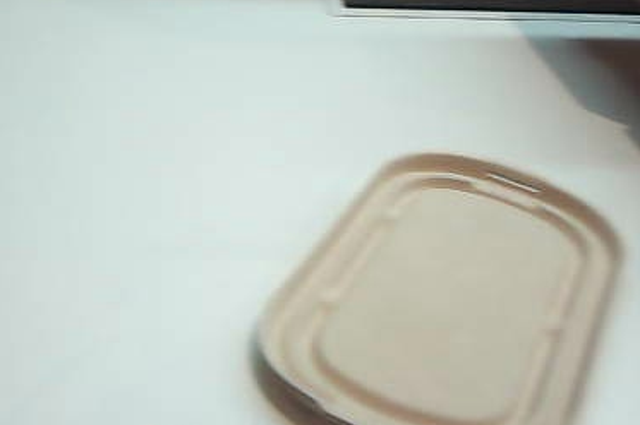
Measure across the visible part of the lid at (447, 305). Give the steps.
Physical span ~ 12.1 cm
Opposite edges: (309, 260), (588, 352)
Span in pixels = sqrt((588 - 309)**2 + (352 - 260)**2) = 294 px
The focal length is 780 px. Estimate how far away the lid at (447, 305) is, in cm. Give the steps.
Distance from the camera = focal length * physical span / span in pixels = 780 * 12.1 / 294 = 32.1 cm
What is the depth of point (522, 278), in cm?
35.6
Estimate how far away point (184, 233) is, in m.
0.382
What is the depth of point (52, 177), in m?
0.421
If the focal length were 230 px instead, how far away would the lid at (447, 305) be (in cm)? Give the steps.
Distance from the camera = focal length * physical span / span in pixels = 230 * 12.1 / 294 = 9.5 cm
